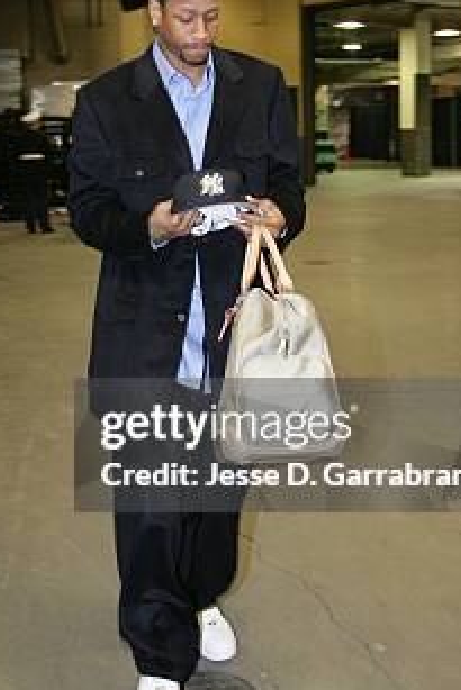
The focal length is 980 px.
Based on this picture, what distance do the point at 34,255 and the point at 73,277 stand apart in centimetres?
165

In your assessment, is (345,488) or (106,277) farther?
(345,488)

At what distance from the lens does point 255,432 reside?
5.86 feet

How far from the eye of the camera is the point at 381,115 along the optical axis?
34.9 meters

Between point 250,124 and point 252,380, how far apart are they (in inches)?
22.6

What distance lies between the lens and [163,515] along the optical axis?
1.99 m

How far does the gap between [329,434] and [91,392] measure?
55 cm

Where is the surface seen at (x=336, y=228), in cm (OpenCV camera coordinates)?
(122, -136, 1138)

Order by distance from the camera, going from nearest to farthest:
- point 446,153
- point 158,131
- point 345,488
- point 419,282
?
point 158,131, point 345,488, point 419,282, point 446,153

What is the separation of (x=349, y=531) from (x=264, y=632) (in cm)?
67

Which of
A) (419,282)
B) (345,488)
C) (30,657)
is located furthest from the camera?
(419,282)

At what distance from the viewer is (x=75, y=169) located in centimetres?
199

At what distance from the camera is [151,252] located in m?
1.93

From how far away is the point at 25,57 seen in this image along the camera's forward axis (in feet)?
54.1

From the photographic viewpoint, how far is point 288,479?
3.41 m

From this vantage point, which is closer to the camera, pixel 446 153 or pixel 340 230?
pixel 340 230

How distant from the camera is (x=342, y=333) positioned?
18.5 feet

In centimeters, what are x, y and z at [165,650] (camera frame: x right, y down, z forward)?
(-13, 59, 201)

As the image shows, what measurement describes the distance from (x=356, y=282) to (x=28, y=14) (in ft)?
36.9

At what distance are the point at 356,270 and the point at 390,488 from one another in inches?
189

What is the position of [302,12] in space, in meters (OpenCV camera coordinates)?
(1.36, -6.20, 17.84)

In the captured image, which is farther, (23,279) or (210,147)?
(23,279)

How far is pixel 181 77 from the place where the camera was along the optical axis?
2.01 metres
